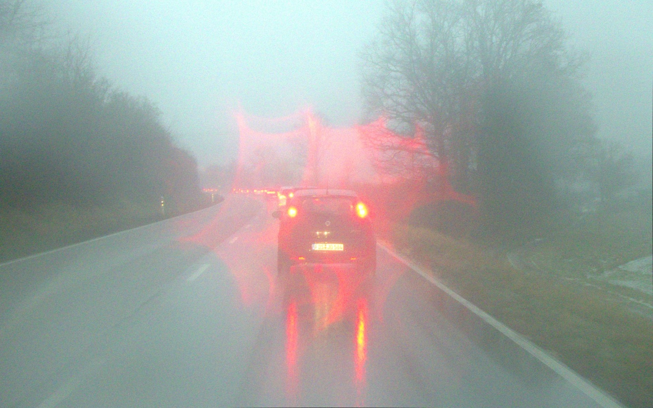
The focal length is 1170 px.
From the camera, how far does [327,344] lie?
1848cm

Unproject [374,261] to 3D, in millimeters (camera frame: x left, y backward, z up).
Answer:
(-799, -18546, -977)

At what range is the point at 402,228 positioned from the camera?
1857 centimetres

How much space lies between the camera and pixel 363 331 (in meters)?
18.4

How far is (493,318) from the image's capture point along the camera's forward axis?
13752 mm

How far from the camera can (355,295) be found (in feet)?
60.5

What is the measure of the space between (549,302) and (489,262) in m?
6.24

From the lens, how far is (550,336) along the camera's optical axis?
12.0 meters

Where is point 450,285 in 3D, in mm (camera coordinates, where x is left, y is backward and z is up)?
(-1992, -18347, -1336)

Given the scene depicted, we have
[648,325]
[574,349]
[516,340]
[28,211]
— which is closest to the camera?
[574,349]

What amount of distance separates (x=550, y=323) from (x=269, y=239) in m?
7.10

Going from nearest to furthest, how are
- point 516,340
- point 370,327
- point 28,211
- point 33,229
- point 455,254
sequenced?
point 516,340
point 370,327
point 455,254
point 33,229
point 28,211

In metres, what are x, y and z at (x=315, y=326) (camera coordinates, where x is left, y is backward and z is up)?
(0.14, -18.44, -2.00)

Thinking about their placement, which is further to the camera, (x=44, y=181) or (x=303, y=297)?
(x=44, y=181)

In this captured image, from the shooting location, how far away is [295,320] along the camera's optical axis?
1852 cm

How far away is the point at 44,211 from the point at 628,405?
112 ft

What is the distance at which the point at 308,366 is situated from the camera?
1835cm

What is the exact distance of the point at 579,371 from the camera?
969cm

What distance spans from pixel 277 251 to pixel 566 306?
17.4 ft

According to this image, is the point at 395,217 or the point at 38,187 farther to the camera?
the point at 38,187

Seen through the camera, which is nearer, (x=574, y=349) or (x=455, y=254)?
(x=574, y=349)

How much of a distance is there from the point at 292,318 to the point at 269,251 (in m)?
1.13

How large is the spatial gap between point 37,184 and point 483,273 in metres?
25.1
